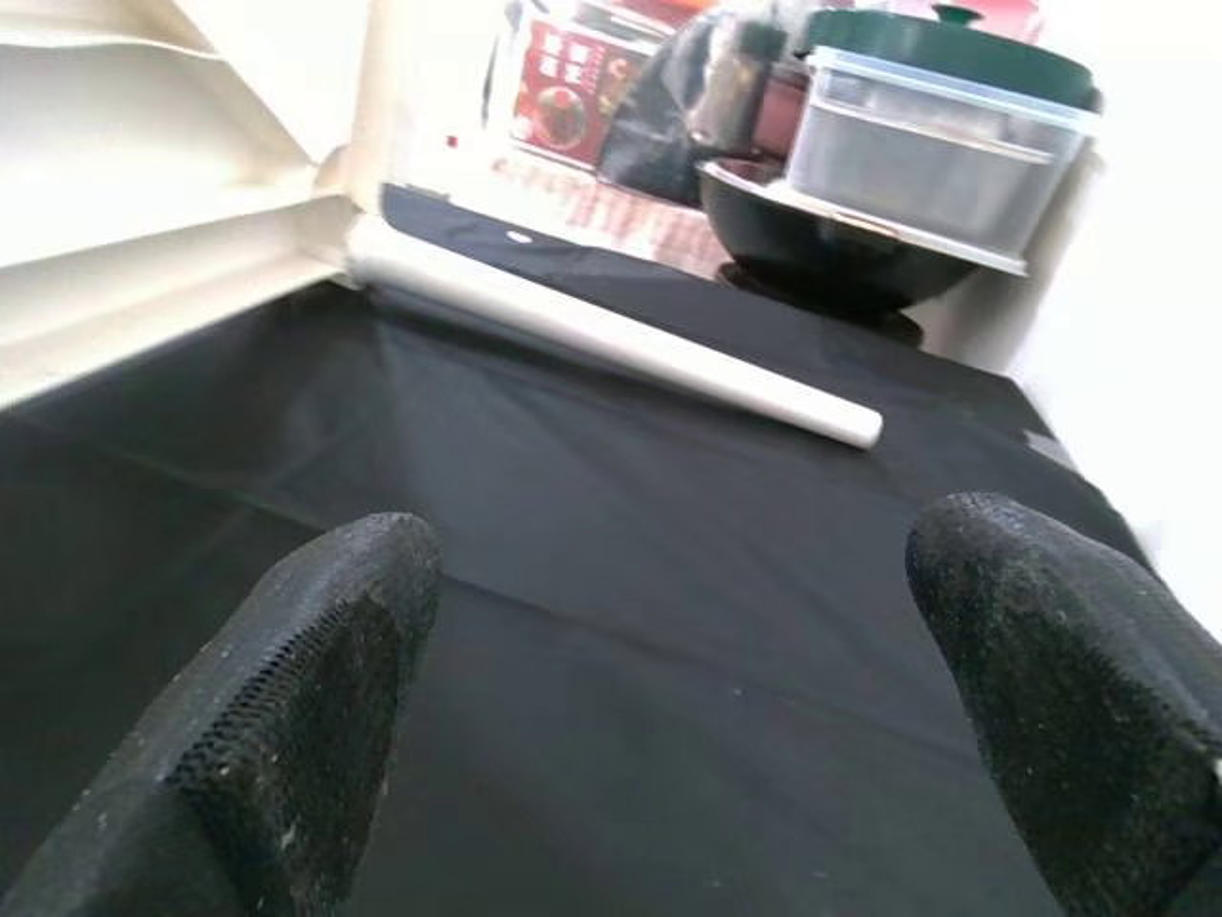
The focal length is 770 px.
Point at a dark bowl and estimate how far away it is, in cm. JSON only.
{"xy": [846, 268], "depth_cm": 83.9}
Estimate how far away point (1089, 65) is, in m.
0.788
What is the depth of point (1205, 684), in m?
0.060
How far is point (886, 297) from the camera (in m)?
0.876
